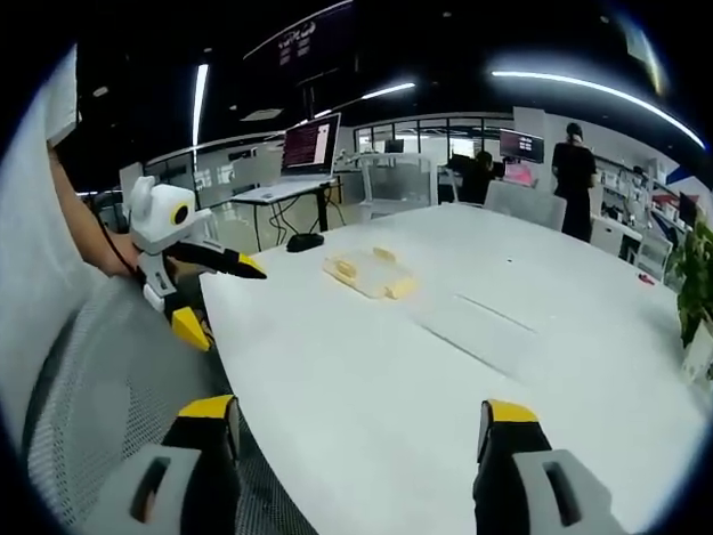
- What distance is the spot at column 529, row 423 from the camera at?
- roughly 5.7 centimetres
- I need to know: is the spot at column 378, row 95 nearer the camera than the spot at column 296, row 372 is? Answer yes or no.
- no
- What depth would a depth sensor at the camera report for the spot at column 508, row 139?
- roughly 208.5 centimetres
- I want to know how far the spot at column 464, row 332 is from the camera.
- roughly 28.6 centimetres
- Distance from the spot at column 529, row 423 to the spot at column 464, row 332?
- roughly 24.4 centimetres
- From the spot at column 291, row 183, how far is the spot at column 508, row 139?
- roughly 262.8 centimetres
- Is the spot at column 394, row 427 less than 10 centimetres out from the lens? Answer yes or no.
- no
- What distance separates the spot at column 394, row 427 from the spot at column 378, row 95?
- roughly 540.3 centimetres
